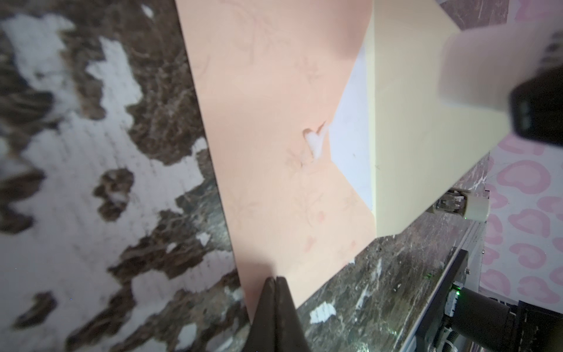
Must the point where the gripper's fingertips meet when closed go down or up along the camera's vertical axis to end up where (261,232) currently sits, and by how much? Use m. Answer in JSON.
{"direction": "up", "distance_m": 0.026}

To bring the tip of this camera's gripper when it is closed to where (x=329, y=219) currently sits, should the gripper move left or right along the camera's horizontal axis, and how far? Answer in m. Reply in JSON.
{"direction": "right", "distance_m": 0.034}

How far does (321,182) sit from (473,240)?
1.681ft

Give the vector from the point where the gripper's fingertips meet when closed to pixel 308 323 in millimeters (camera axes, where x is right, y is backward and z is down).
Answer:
(22, -27, 34)

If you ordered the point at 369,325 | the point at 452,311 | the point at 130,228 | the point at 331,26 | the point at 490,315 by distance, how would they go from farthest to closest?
the point at 452,311 > the point at 490,315 > the point at 369,325 > the point at 331,26 > the point at 130,228

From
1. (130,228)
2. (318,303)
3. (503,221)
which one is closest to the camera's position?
(130,228)

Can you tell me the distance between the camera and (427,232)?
0.235 metres

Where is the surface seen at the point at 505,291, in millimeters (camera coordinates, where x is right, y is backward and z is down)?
(597, -508, 278)

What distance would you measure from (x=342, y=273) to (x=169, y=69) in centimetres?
14.4

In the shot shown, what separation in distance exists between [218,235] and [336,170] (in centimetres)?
7.1

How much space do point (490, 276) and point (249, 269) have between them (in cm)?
75.9

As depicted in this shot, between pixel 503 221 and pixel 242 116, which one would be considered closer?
pixel 242 116

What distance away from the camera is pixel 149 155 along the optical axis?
6.2cm

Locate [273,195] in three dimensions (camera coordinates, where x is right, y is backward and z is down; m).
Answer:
(0.000, -0.091, 0.008)

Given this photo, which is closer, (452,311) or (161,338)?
(161,338)

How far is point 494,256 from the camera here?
503mm

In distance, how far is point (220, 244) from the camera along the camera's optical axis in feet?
0.263

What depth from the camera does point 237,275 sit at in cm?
8.7

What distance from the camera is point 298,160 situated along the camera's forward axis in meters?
0.095

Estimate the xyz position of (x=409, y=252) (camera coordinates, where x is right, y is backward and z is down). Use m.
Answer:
(0.142, -0.207, 0.076)

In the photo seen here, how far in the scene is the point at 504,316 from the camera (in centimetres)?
25.4

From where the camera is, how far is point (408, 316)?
236mm

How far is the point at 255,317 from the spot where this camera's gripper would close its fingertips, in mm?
26

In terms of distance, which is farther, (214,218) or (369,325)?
(369,325)

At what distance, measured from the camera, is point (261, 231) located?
0.296 feet

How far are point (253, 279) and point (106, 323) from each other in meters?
0.052

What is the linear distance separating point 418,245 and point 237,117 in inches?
9.86
